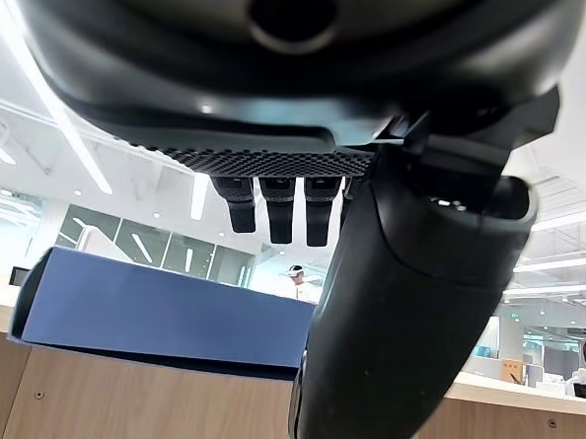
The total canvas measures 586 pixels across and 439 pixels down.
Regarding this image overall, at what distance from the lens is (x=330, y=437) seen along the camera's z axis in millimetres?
78

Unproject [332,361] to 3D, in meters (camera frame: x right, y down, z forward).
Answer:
(0.010, 0.035, 0.072)

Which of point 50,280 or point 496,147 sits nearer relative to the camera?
point 496,147

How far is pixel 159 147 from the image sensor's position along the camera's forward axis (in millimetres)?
70

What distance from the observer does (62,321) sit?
4.57 inches

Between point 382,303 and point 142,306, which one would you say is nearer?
point 382,303

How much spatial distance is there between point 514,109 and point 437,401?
2.54 inches

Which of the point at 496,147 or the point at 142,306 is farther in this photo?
the point at 142,306

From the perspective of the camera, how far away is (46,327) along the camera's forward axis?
0.113 meters

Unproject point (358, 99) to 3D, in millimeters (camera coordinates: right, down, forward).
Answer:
(11, -21, 53)

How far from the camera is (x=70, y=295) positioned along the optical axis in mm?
119

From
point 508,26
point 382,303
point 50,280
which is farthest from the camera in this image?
point 50,280

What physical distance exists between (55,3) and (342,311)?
0.071 m

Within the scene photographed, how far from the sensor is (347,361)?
69mm

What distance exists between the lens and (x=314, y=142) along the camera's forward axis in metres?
0.064

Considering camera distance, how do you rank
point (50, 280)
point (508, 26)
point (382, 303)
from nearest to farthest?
point (508, 26) < point (382, 303) < point (50, 280)

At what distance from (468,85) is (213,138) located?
0.048 m

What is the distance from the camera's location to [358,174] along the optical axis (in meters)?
0.088

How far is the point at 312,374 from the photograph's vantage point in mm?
79

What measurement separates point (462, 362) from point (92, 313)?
0.131 m

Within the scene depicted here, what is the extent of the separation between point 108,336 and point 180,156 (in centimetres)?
8.9

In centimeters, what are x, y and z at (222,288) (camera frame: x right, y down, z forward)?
(-3.6, 3.6, 15.5)

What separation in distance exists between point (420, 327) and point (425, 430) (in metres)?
0.767
